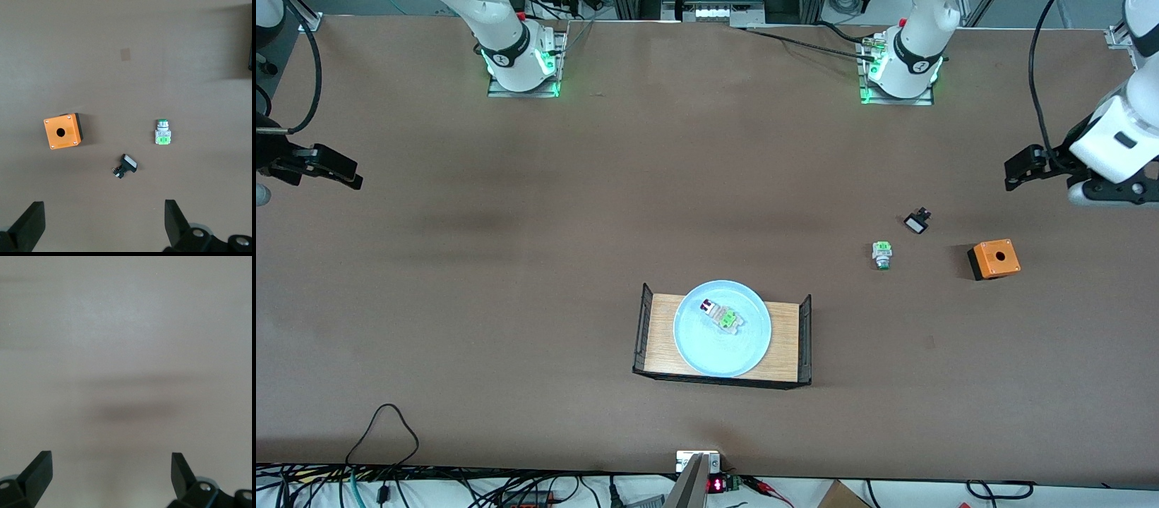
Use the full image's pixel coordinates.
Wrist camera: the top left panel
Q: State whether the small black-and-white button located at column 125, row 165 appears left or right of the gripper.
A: Right
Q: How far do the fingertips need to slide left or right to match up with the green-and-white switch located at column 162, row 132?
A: Right: 12.1 centimeters
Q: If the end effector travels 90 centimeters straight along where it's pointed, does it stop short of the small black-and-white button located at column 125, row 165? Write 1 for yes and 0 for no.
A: 0
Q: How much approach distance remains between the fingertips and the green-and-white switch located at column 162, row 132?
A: 36.3 centimeters
